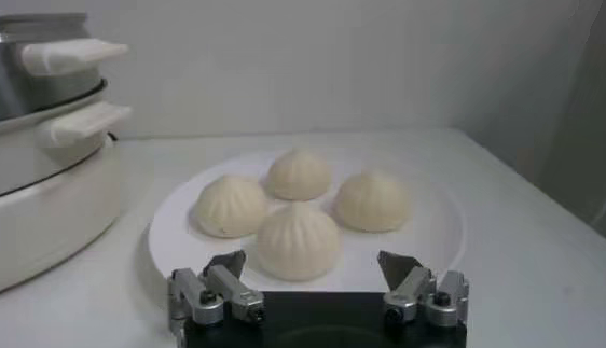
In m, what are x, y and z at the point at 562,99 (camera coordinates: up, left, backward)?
(0.128, -0.445, -0.610)

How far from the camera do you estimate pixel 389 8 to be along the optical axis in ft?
1.769

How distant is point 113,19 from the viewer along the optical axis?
1.797 feet

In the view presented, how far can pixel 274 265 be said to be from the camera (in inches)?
11.44

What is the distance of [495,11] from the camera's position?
1.781ft

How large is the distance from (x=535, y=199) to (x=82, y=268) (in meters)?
0.511

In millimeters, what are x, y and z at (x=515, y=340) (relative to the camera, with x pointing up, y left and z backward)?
(-120, -153, -255)

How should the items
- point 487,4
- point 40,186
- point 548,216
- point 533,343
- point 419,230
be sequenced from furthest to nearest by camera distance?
point 487,4, point 548,216, point 419,230, point 40,186, point 533,343

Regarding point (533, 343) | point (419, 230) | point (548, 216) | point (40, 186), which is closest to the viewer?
point (533, 343)

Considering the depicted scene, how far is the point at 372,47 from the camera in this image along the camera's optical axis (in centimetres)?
56.6

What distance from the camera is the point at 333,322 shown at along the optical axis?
0.144 meters

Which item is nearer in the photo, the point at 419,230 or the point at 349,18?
the point at 419,230

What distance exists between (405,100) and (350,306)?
0.511m

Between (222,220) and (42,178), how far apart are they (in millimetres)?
158

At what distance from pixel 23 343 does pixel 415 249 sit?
0.327 meters

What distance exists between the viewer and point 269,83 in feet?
1.935

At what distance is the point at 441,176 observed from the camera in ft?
1.620

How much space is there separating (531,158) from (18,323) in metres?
0.773

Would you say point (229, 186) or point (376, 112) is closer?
point (229, 186)

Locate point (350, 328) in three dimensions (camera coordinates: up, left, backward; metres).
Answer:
(-0.062, -0.019, -0.141)

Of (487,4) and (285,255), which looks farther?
(487,4)

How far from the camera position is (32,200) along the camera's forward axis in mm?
289

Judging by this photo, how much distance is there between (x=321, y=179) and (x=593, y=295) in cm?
26.6
